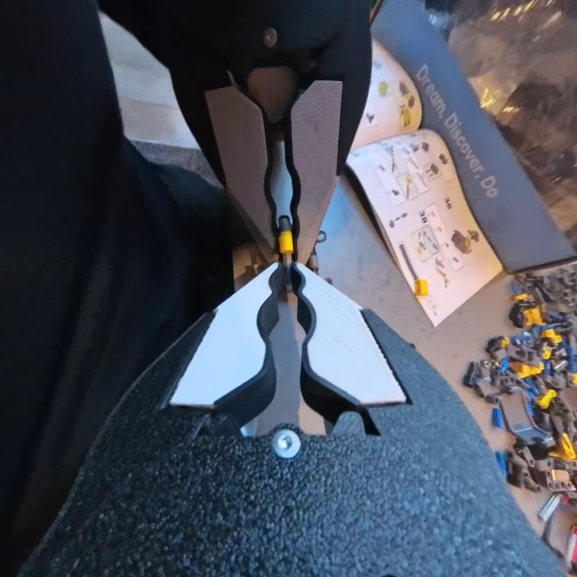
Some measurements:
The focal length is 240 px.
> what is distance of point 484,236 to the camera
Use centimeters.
26.9 cm
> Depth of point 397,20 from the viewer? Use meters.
0.242 m
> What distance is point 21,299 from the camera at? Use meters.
0.069 m
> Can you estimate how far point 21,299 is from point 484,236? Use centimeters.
36.1 cm
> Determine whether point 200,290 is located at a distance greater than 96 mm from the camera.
yes
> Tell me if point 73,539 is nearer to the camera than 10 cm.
yes
